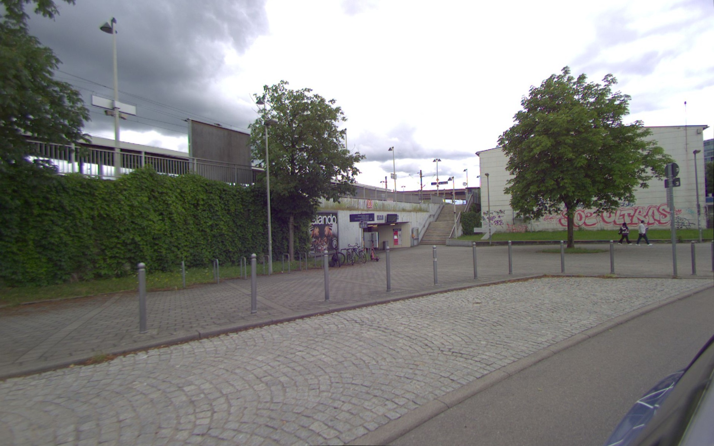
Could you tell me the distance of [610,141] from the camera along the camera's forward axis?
817 inches

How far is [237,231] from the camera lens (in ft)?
57.0

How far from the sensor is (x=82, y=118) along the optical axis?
8903 mm

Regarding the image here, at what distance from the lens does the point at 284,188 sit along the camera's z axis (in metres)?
18.6

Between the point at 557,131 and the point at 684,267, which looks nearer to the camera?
the point at 684,267

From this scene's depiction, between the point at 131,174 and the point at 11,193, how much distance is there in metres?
3.65

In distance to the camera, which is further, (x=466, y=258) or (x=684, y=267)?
(x=466, y=258)

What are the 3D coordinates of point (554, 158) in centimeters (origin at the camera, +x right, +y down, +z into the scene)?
(1301, -371, 2374)

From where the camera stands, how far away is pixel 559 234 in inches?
1220

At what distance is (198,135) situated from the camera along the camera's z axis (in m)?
17.1

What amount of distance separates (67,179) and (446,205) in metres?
42.3

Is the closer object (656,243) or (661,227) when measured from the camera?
(656,243)

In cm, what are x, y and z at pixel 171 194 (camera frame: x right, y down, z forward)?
(-712, -90, 1455)

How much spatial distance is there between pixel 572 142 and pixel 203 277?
813 inches

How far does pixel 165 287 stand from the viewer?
11.1m

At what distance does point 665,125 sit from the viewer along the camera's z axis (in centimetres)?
3254

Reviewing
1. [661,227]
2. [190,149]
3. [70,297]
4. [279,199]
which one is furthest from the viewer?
[661,227]

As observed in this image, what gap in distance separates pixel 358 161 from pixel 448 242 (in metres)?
21.3

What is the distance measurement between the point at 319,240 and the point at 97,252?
13.2 metres

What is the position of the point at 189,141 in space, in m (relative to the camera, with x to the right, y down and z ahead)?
(-7.37, -3.36, 16.75)

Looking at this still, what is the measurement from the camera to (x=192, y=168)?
16764mm

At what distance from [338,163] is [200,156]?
6471 millimetres

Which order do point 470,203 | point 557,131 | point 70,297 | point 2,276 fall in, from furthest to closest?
point 470,203 → point 557,131 → point 2,276 → point 70,297
